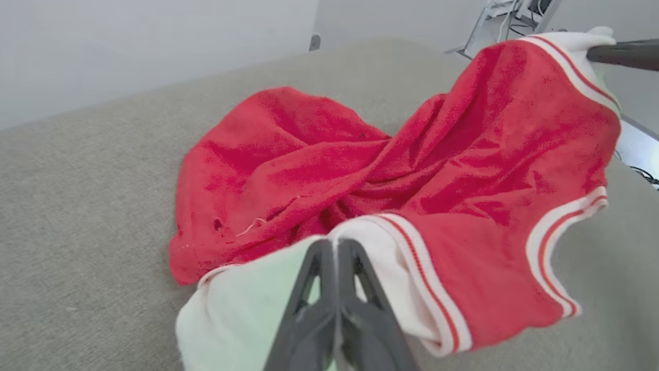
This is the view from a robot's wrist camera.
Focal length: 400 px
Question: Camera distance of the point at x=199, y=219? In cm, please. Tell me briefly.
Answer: Somewhere near 25.1 centimeters.

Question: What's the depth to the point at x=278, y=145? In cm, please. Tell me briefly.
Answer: Around 30.0 centimeters.

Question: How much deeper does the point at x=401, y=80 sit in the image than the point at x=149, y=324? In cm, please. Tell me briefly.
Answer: by 30.9 centimeters

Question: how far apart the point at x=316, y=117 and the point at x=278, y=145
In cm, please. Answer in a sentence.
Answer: I'd say 4.5 centimeters.

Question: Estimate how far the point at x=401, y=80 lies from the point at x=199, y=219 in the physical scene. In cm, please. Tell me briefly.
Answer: approx 36.7 centimeters

